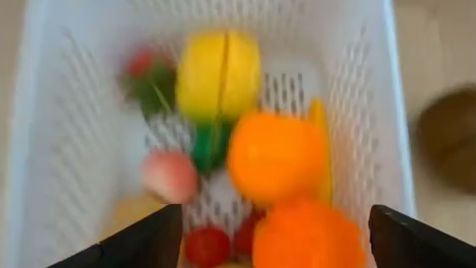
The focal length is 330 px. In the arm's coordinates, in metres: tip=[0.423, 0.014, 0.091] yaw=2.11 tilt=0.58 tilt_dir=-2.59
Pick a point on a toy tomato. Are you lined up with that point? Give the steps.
Toy tomato: at (208, 249)
Where the gripper would land: (272, 225)
Offset right in the picture ≈ -0.032 m
Offset up in the picture ≈ -0.011 m
Picture right, in the arm's axes = (cos(yaw), sin(yaw)) = (cos(2.11), sin(2.11)) = (-0.513, 0.858)
Picture up, in the arm's axes = (-sin(yaw), cos(yaw)) = (-0.858, -0.513)
Move = offset right × picture right + offset up × picture up = -0.032 × (-0.513, 0.858) + (-0.011) × (-0.858, -0.513) = (0.026, -0.022) m
Target = tip + move = (0.423, 0.014) + (0.026, -0.022) = (0.449, -0.008) m
Length of the move = √(0.026² + (-0.022)²) = 0.034 m
Lined up (within 0.02 m)? 0.034 ≥ 0.02, so no
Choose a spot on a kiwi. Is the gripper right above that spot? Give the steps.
Kiwi: at (475, 143)
Where the gripper would land: (272, 225)
Offset right in the picture ≈ 0.105 m
Offset up in the picture ≈ 0.041 m
Picture right, in the arm's axes = (cos(yaw), sin(yaw)) = (cos(2.11), sin(2.11)) = (-0.513, 0.858)
Picture up, in the arm's axes = (-sin(yaw), cos(yaw)) = (-0.858, -0.513)
Move = offset right × picture right + offset up × picture up = 0.105 × (-0.513, 0.858) + 0.041 × (-0.858, -0.513) = (-0.089, 0.069) m
Target = tip + move = (0.423, 0.014) + (-0.089, 0.069) = (0.334, 0.083) m
Length of the move = √((-0.089)² + 0.069²) = 0.113 m
Lined up (within 0.02 m)? 0.113 ≥ 0.02, so no
